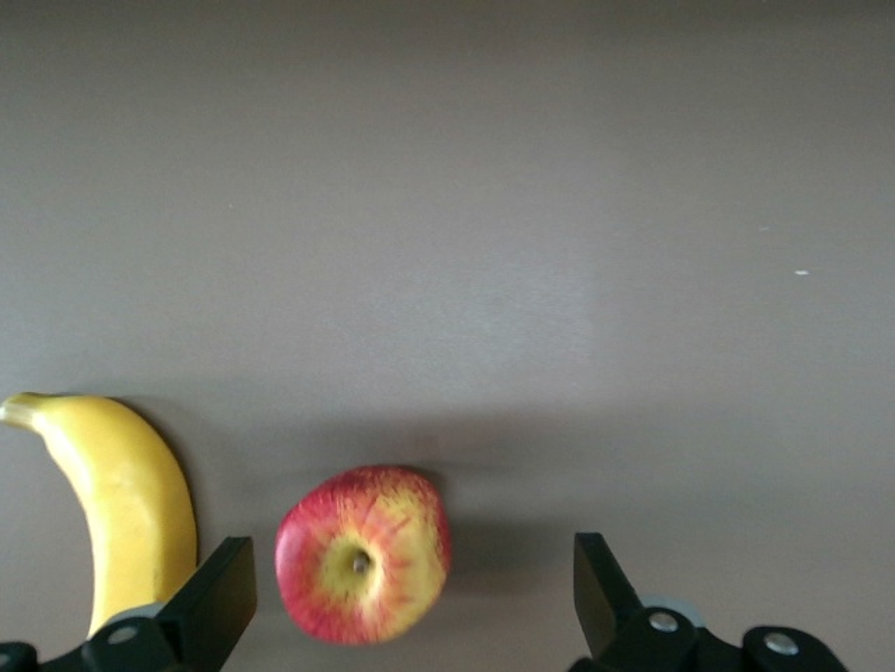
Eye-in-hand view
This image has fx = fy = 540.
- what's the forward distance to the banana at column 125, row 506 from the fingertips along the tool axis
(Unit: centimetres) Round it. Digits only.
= 7
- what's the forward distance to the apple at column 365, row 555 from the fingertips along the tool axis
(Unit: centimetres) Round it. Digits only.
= 5
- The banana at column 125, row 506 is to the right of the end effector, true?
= Nope.
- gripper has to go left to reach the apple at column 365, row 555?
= Yep.
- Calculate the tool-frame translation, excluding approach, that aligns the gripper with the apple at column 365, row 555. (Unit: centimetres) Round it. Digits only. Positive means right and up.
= -2, -3
